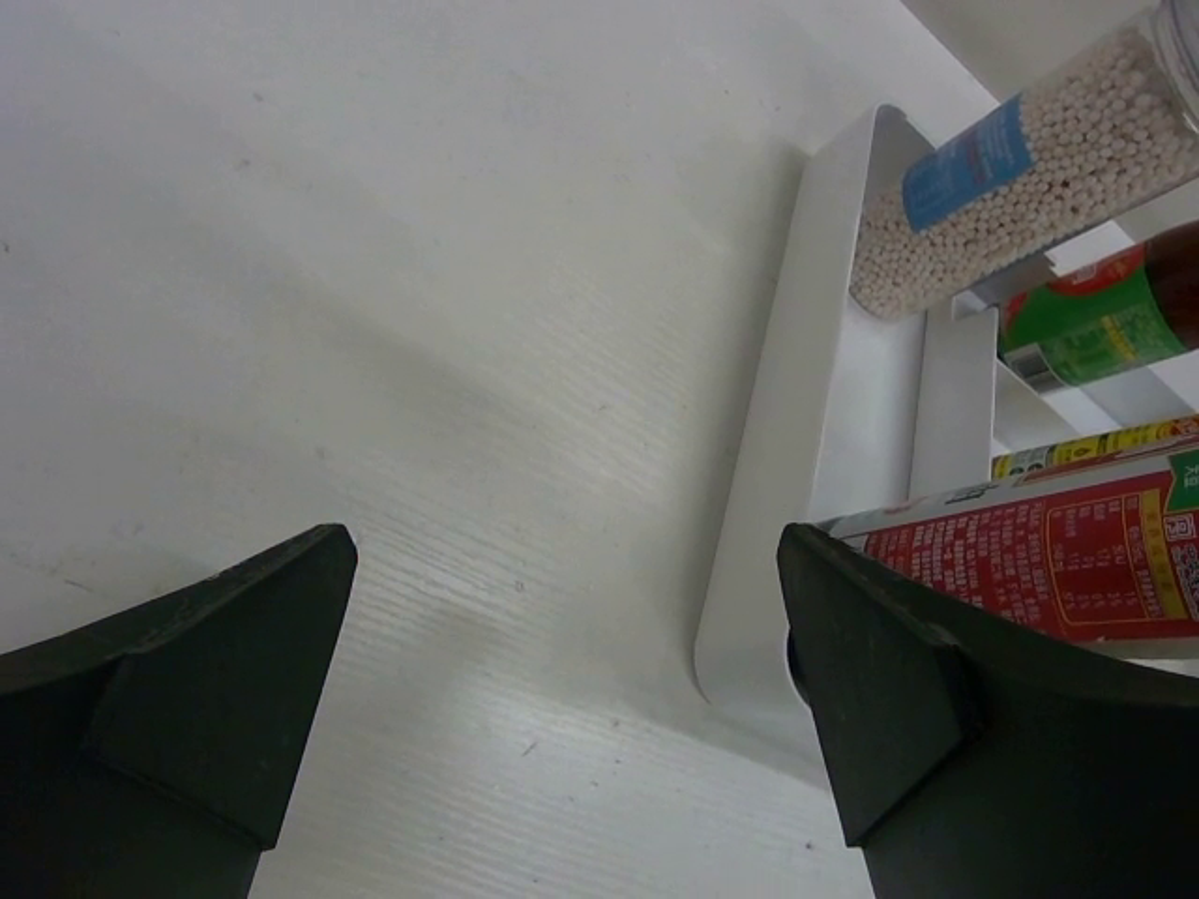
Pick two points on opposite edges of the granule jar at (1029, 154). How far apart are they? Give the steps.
Physical span ≈ 5.5 cm
Edges: (999, 108), (1079, 230)
Span in pixels = √((1079 − 999)² + (230 − 108)²) = 146 px
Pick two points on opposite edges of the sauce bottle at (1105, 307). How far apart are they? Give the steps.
Physical span ≈ 4.8 cm
Edges: (1090, 265), (1128, 367)
Span in pixels = √((1128 − 1090)² + (367 − 265)²) = 109 px
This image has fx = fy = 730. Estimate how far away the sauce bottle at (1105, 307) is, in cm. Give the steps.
Depth = focal length × physical span / span in pixels = 730 × 4.8 / 109 = 32.1 cm
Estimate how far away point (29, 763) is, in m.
0.066
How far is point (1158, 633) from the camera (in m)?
0.156
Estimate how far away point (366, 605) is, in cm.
19.2
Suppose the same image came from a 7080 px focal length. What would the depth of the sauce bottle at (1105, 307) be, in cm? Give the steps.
Depth = focal length × physical span / span in pixels = 7080 × 4.8 / 109 = 311.8 cm
